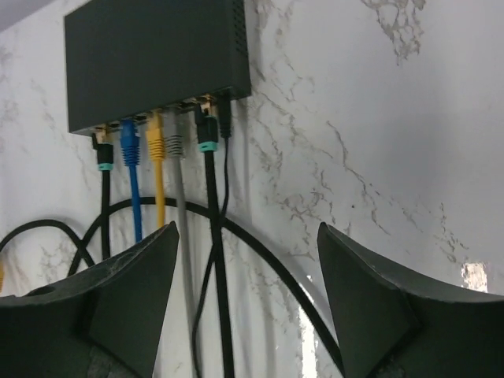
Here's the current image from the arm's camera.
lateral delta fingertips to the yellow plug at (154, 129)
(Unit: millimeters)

The left/right gap between the gripper fingers and the yellow plug at (154, 129) measures 65 millimeters left.

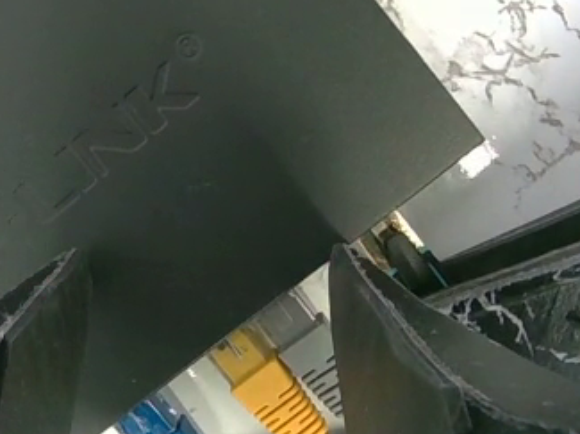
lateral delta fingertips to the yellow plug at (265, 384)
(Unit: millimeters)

The left/right gap between the gripper fingers and the yellow plug at (265, 384) measures 13 millimeters right.

